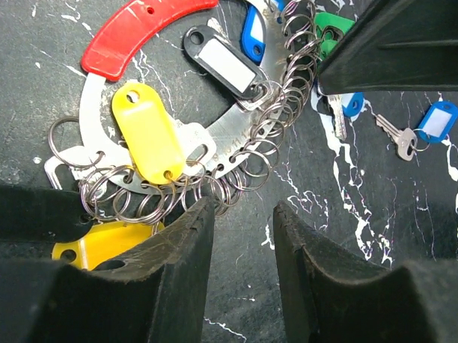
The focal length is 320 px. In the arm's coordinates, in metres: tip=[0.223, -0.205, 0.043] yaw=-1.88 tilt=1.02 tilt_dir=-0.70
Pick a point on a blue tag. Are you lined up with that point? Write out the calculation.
Blue tag: at (441, 116)
Going straight down, the gripper lands at: (214, 201)
Gap right in the picture: about 0.203 m
Gap up in the picture: about 0.065 m
Picture right, in the arm's axes = (cos(yaw), sin(yaw)) = (cos(-1.88), sin(-1.88)) = (-0.304, -0.953)
Picture up, in the arm's axes = (-sin(yaw), cos(yaw)) = (0.953, -0.304)
Move = gap right * picture right + gap up * picture up = 0.203 * (-0.304, -0.953) + 0.065 * (0.953, -0.304) = (0.000, -0.213) m
New position = tip + move = (0.223, -0.205) + (0.000, -0.213) = (0.223, -0.418) m
Distance to move = sqrt(0.000^2 + (-0.213)^2) = 0.213 m
Lined up (within 0.02 m)? 0.213 >= 0.02, so no
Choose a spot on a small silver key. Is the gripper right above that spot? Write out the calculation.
Small silver key: at (403, 137)
Going straight down, the gripper lands at: (214, 201)
Gap right in the picture: about 0.163 m
Gap up in the picture: about 0.046 m
Picture right, in the arm's axes = (cos(yaw), sin(yaw)) = (cos(-1.88), sin(-1.88)) = (-0.304, -0.953)
Picture up, in the arm's axes = (-sin(yaw), cos(yaw)) = (0.953, -0.304)
Move = gap right * picture right + gap up * picture up = 0.163 * (-0.304, -0.953) + 0.046 * (0.953, -0.304) = (-0.006, -0.169) m
New position = tip + move = (0.223, -0.205) + (-0.006, -0.169) = (0.217, -0.374) m
Distance to move = sqrt((-0.006)^2 + (-0.169)^2) = 0.169 m
Lined up (within 0.02 m)? 0.169 >= 0.02, so no
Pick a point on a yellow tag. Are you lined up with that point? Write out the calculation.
Yellow tag: at (141, 115)
Going straight down, the gripper lands at: (214, 201)
Gap right in the picture: about -0.041 m
Gap up in the picture: about 0.040 m
Picture right, in the arm's axes = (cos(yaw), sin(yaw)) = (cos(-1.88), sin(-1.88)) = (-0.304, -0.953)
Picture up, in the arm's axes = (-sin(yaw), cos(yaw)) = (0.953, -0.304)
Move = gap right * picture right + gap up * picture up = -0.041 * (-0.304, -0.953) + 0.040 * (0.953, -0.304) = (0.051, 0.027) m
New position = tip + move = (0.223, -0.205) + (0.051, 0.027) = (0.274, -0.178) m
Distance to move = sqrt(0.051^2 + 0.027^2) = 0.058 m
Lined up (within 0.02 m)? 0.058 >= 0.02, so no
